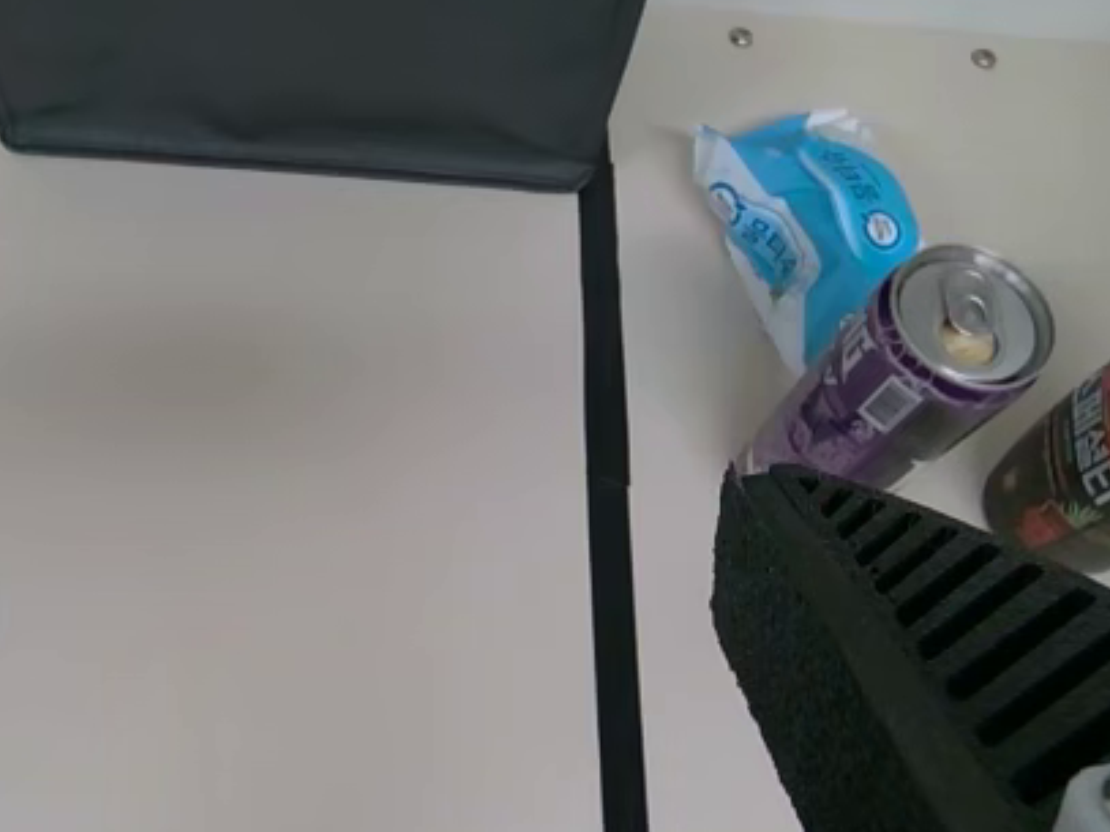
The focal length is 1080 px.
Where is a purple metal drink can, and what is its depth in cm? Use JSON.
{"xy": [950, 342], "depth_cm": 33.9}
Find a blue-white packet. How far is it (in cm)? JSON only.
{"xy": [816, 214], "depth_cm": 47.0}
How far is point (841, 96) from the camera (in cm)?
57.8
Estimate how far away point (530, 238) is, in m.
0.523
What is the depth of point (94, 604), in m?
0.434
